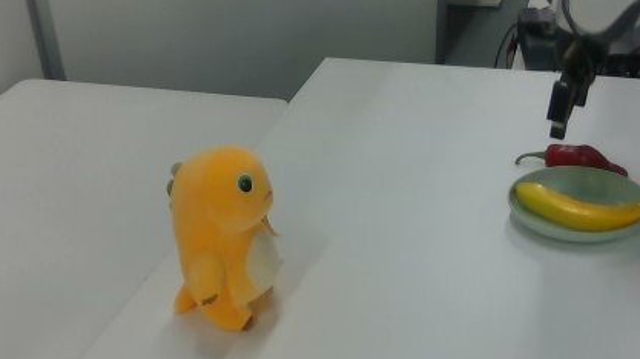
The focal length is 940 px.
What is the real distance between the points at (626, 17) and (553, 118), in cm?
25.0
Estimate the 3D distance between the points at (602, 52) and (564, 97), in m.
0.08
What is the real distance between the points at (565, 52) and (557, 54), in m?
0.02
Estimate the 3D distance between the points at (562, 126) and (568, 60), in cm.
9.8
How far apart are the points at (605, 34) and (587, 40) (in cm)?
15.3
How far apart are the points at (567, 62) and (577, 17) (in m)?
0.18
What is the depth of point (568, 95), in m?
1.32
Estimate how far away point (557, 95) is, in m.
1.33
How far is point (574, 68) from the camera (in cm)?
132.2
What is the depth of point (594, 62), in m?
1.31
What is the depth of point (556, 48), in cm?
133.3
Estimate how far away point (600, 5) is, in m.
1.12
